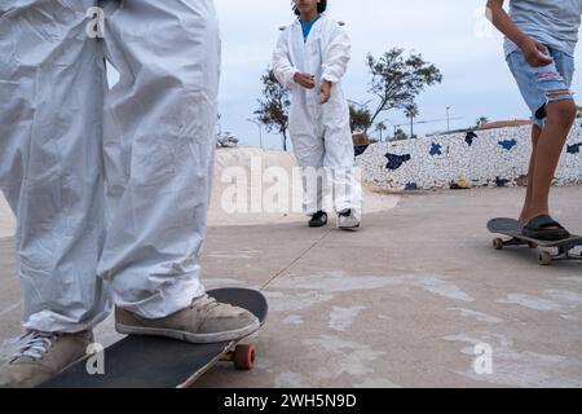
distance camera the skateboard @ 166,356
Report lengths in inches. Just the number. 77.0
